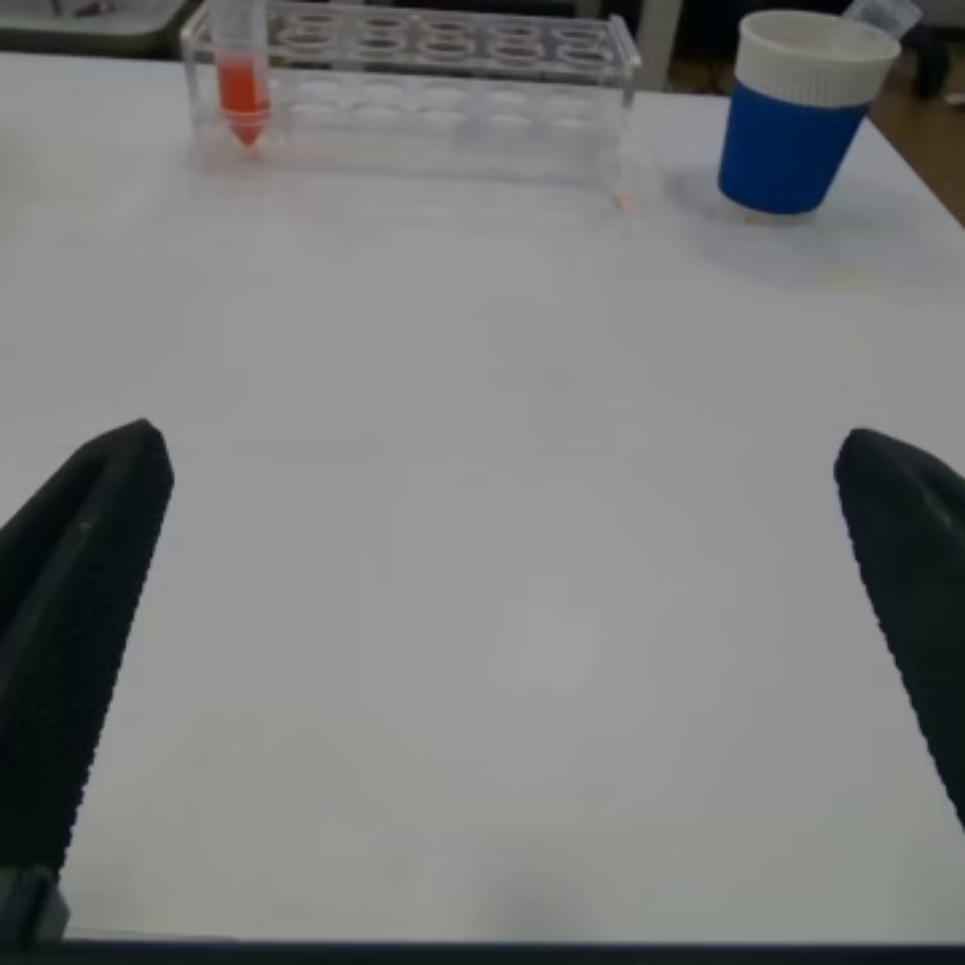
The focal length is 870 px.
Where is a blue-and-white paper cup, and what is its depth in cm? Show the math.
Position in the image: (816, 57)
Opposite edges: (729, 104), (859, 123)
Apparent size = √((859 - 729)² + (123 - 104)²) = 131 px
Physical size ≈ 6.5 cm
Depth = focal length · physical size / apparent size = 870 · 6.5 / 131 = 43.2 cm
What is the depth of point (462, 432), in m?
0.35
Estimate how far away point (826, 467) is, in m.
0.34
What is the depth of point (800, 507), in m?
0.33
